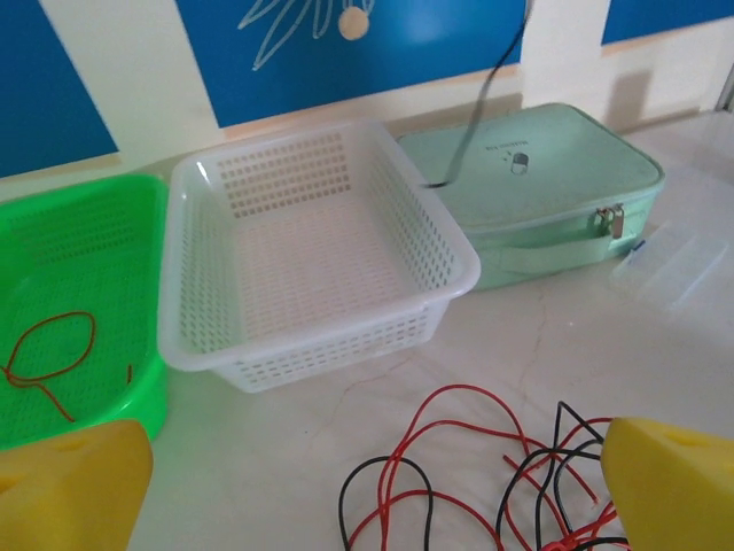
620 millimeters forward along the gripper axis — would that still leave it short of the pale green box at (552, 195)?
No
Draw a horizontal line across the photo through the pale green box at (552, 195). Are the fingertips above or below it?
The fingertips appear below the pale green box at (552, 195) in the photo.
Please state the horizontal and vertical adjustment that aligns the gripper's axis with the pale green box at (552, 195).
The alignment correction needed for the pale green box at (552, 195) in gripper coordinates is 18 centimeters to the right and 5 centimeters down.
